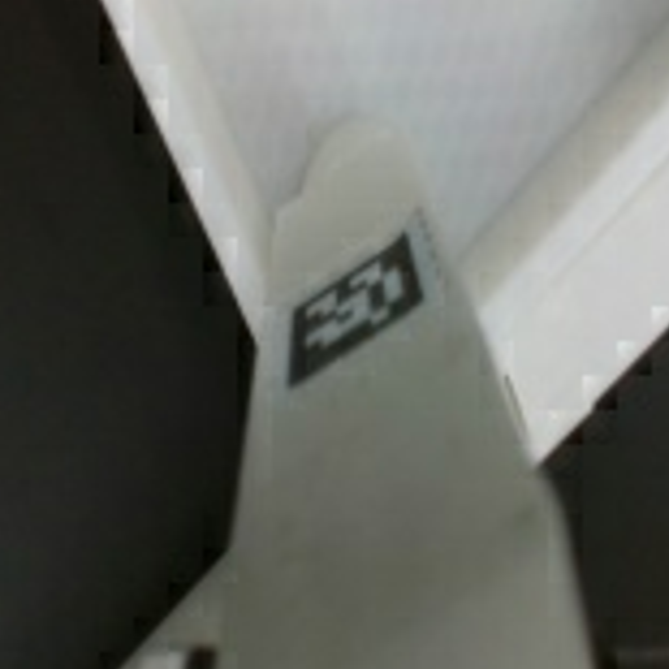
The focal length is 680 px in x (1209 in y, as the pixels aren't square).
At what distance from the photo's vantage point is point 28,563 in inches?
7.85

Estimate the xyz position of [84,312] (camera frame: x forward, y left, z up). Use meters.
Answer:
(0.186, 0.066, 0.003)

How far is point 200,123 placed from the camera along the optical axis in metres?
0.15

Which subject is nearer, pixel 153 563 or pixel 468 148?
pixel 468 148

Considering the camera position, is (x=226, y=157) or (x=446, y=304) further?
(x=226, y=157)

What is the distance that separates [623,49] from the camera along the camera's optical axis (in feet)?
0.56

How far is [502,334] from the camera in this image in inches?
6.25

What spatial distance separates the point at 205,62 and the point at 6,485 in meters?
0.09

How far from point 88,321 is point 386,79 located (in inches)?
3.40

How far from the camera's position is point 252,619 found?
65mm

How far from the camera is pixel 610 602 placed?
0.21m

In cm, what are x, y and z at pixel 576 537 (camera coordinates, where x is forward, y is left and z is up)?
(20.1, -7.3, -3.4)

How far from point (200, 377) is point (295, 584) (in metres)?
0.13

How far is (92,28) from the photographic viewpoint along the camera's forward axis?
0.17m

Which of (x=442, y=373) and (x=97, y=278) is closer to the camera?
(x=442, y=373)

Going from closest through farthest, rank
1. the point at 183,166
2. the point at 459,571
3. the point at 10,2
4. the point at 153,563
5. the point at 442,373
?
the point at 459,571 → the point at 442,373 → the point at 183,166 → the point at 10,2 → the point at 153,563

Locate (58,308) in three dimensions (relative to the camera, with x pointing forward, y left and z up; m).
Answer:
(0.185, 0.072, 0.004)

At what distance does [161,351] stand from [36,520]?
0.05m

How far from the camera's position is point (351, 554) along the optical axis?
63mm

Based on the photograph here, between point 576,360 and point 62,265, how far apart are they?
131 millimetres

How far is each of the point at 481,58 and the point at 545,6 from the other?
18mm

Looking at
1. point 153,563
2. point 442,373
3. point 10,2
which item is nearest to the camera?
point 442,373

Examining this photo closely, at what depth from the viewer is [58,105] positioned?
175mm
